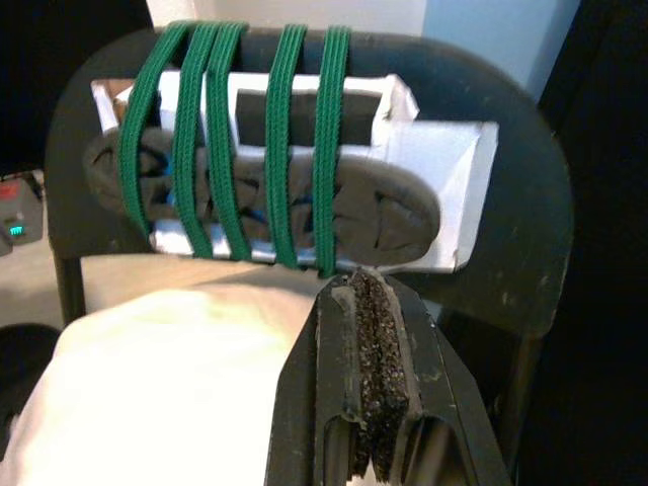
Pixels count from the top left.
Find the distance between the surface at 304,152 and the surface at 179,193. approximately 3.6 inches
Find the distance between the surface at 361,101 and the surface at 448,466. approximately 8.5 inches
Find the distance between the surface at 474,240 and the surface at 449,429. approximately 8.9 inches
Compare the surface at 449,429 with the surface at 304,152: which one is closer to the camera? the surface at 449,429
Out of the surface at 448,466 and the surface at 474,240, which is closer in? the surface at 448,466
Check: the surface at 535,150 nearer than 22 inches to camera? Yes or no? yes
Can you tell if the surface at 361,101 is more than 20 inches away from the camera? Yes or no? no
At what distance from the camera does the surface at 179,193 appear? approximately 11.0 inches
